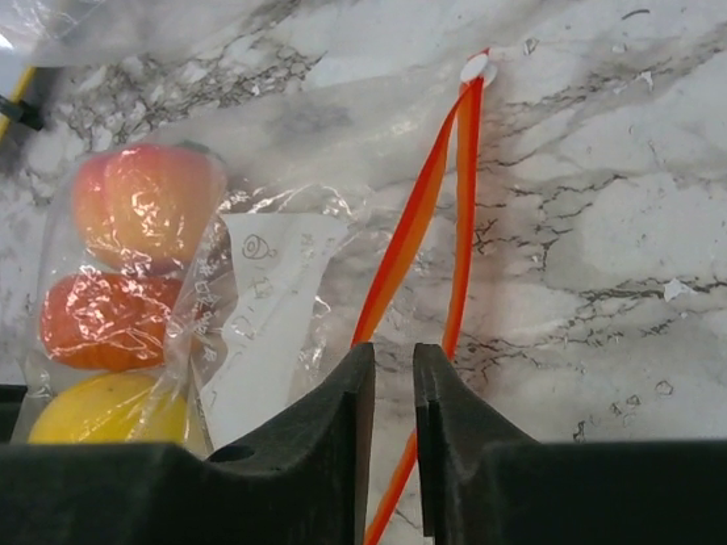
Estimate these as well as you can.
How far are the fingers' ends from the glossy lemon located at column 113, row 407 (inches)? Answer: 7.0 in.
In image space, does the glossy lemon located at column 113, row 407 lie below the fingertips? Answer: Yes.
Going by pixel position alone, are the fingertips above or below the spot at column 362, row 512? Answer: Above.
